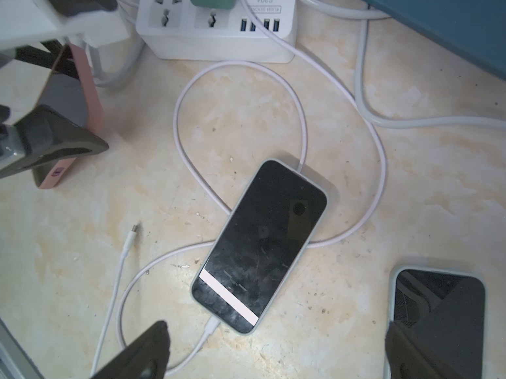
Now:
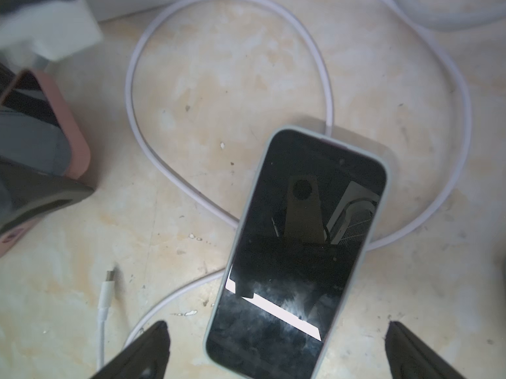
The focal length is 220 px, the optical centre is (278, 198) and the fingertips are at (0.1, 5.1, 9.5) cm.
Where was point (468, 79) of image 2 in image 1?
[388, 156]
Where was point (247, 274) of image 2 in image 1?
[229, 245]
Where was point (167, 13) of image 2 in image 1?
[214, 66]
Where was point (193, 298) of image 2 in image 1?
[188, 256]
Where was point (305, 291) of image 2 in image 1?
[264, 263]
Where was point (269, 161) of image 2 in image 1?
[258, 177]
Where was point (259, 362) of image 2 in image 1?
[225, 305]
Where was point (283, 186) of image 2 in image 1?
[262, 194]
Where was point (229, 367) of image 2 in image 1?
[204, 305]
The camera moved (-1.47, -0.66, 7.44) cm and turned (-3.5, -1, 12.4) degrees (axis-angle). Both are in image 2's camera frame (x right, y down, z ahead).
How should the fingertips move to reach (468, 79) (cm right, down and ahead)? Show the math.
Match in image 1: (388, 156)
Lens distortion: small
With the camera's turn undone = (388, 156) rotated by (3.5, 1, -12.4) degrees = (381, 118)
Disparity in x = 381 - 468 = -87 px
Pixels from centre = 381 - 278 = 103 px
Depth = (focal length × move right - pixels from centre × move ahead) / disparity = (220 × (-1.47) - 103 × 7.44) / (-87) = (-323.4 - 766.32) / (-87) = -1089.72 / (-87) = 12.5 cm
Right of the camera ≈ 10.8 cm
Down from the camera ≈ -6.4 cm
Offset = (right, down, depth) - fingertips = (10.8, -6.4, 12.5) - (0.1, 5.1, 9.5) = (10.7, -11.5, 3.0) cm
Between the fingers? no
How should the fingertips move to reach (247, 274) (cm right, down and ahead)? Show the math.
Match in image 1: (229, 245)
Lens distortion: small
With the camera's turn undone = (229, 245) rotated by (3.5, 1, -12.4) degrees = (243, 240)
Disparity in y = 240 - 274 = -34 px
Pixels from centre = 240 - 198 = 42 px
Depth = (focal length × move down - pixels from centre × move ahead) / disparity = (220 × (-0.66) - 42 × 7.44) / (-34) = (-145.2 - 312.48) / (-34) = -457.68 / (-34) = 13.5 cm
Right of the camera ≈ -1.9 cm
Down from the camera ≈ 4.3 cm
Offset = (right, down, depth) - fingertips = (-1.9, 4.3, 13.5) - (0.1, 5.1, 9.5) = (-2.0, -0.8, 4.0) cm
Between the fingers? no
